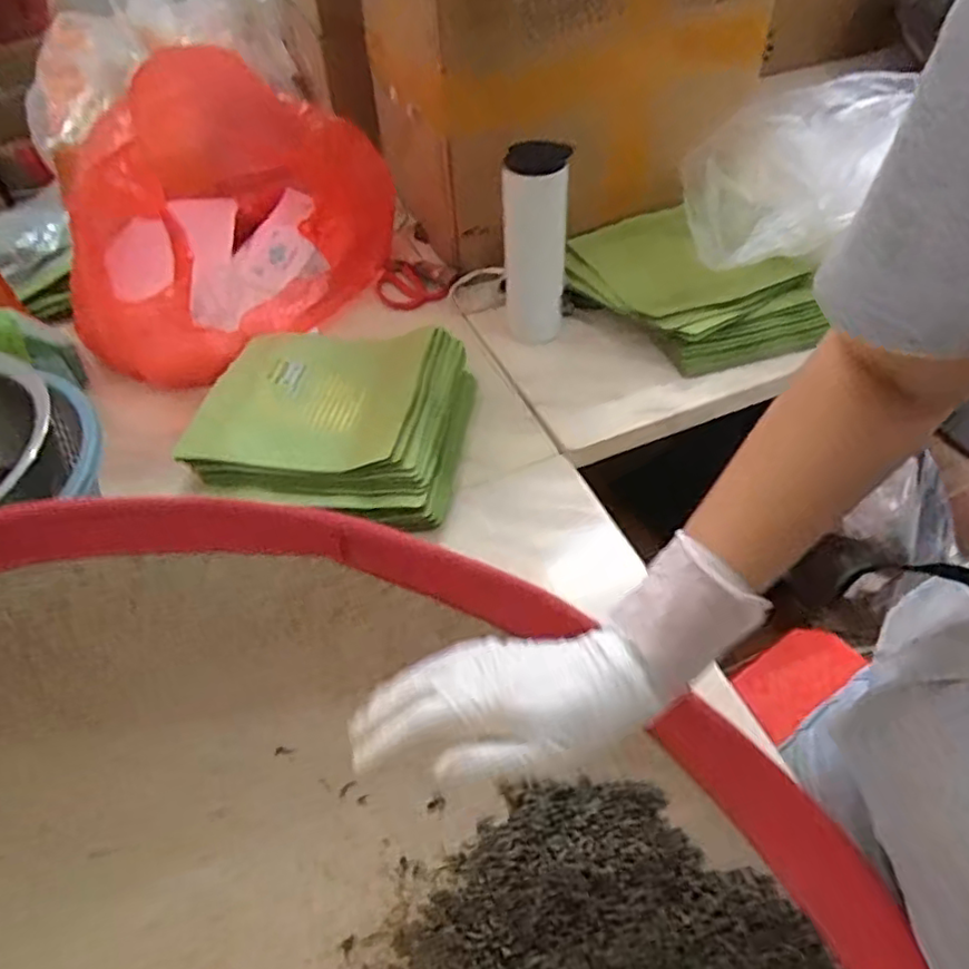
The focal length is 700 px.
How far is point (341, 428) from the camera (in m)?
0.703
